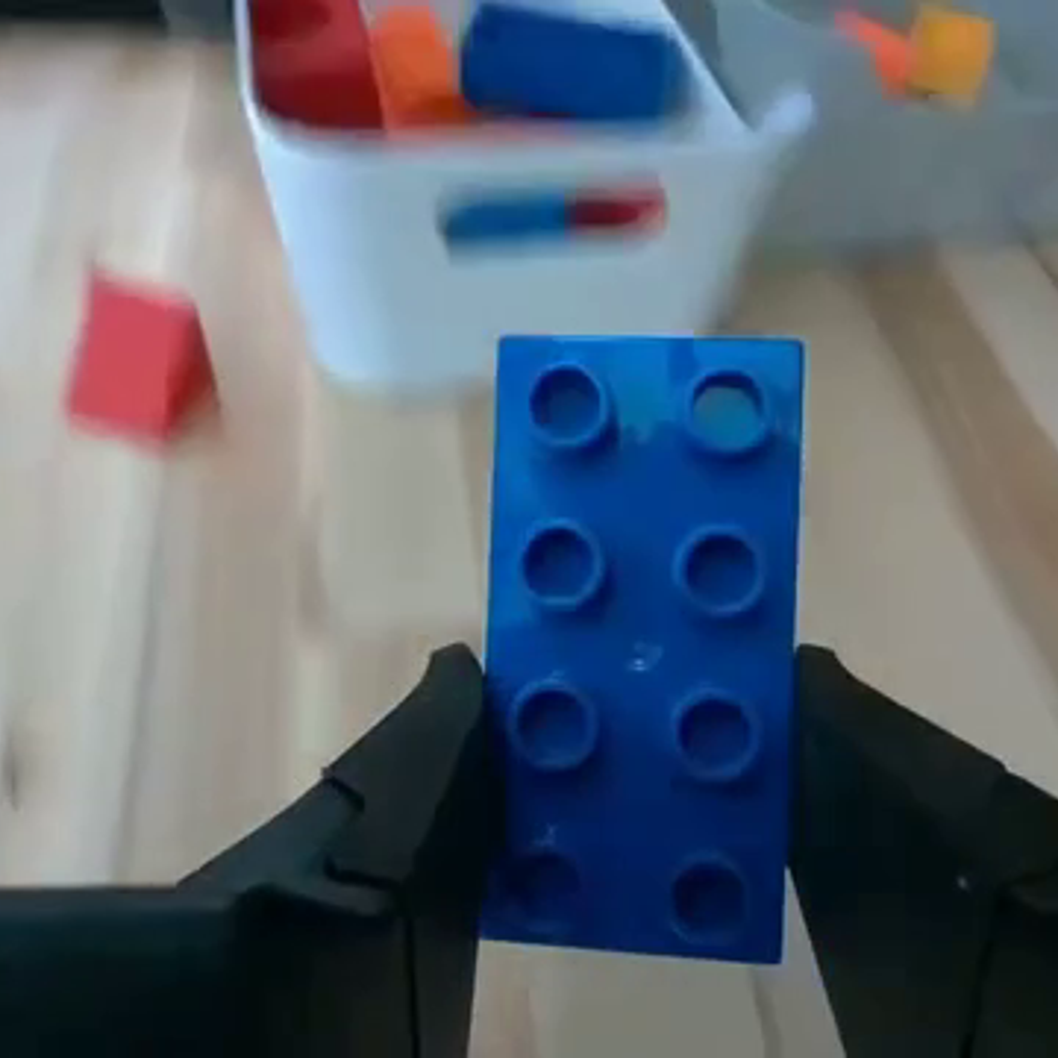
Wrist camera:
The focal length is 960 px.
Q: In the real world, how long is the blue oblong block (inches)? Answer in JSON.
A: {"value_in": 2.4}
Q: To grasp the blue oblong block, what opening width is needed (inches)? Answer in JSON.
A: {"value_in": 1.2}
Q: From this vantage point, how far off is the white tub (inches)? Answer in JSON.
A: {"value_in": 9.3}
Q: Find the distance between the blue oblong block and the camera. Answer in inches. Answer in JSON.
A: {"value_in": 3.7}
